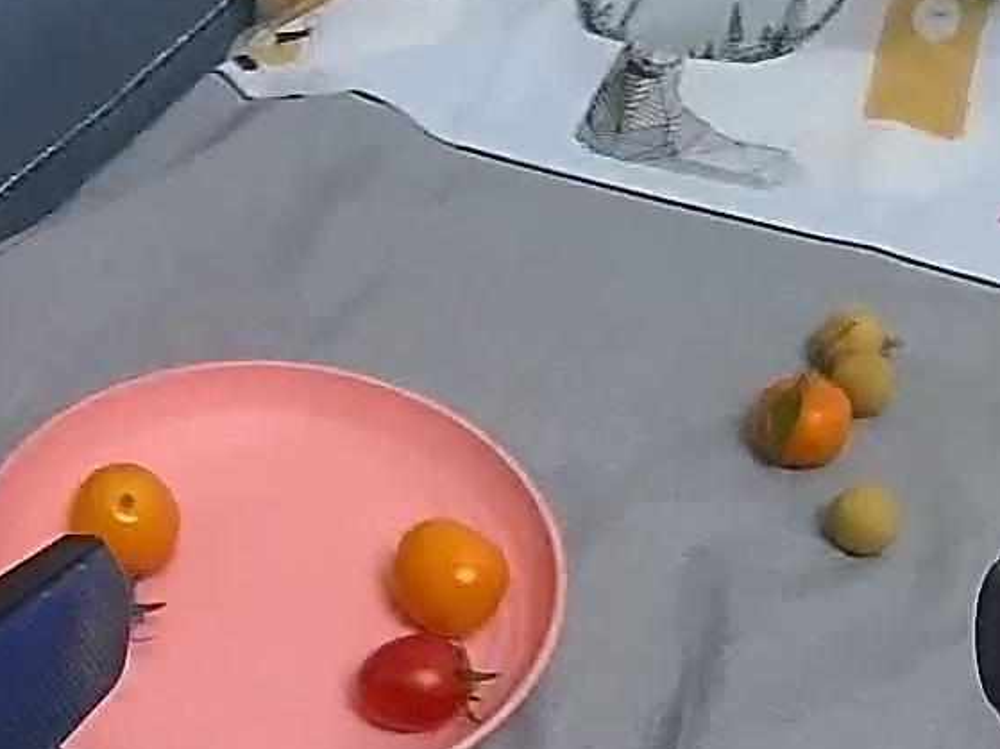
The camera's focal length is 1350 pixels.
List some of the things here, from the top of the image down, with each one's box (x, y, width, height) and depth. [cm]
1. small green-brown fruit: [807, 307, 89, 67]; 57.4 cm
2. orange fruit: [746, 374, 107, 96]; 51.8 cm
3. orange fruit: [68, 463, 113, 116]; 41.7 cm
4. small green-brown fruit: [819, 481, 81, 77]; 48.2 cm
5. orange fruit: [388, 518, 122, 120]; 42.2 cm
6. red cherry tomato: [352, 631, 140, 102]; 38.9 cm

